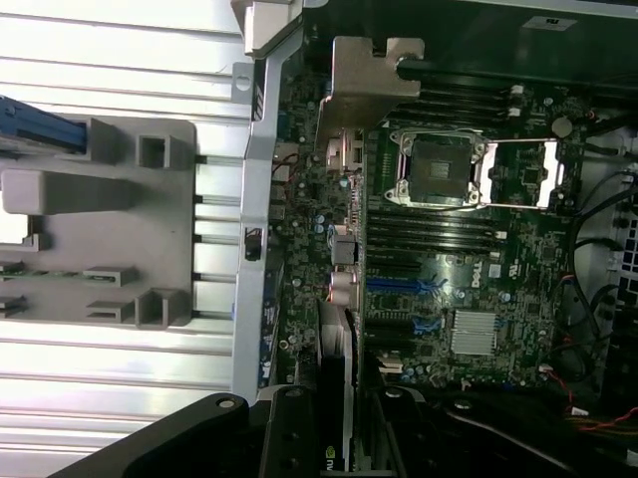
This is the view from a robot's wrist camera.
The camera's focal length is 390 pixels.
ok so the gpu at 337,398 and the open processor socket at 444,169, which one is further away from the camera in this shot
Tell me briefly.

I'd go with the open processor socket.

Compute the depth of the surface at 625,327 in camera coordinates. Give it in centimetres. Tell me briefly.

Maybe 34.6 cm.

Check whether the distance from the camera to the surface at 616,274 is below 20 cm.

No.

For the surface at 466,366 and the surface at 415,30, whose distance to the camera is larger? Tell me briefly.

The surface at 466,366 sits farther back.

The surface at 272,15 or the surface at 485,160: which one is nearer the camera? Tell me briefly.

Going with the surface at 272,15.

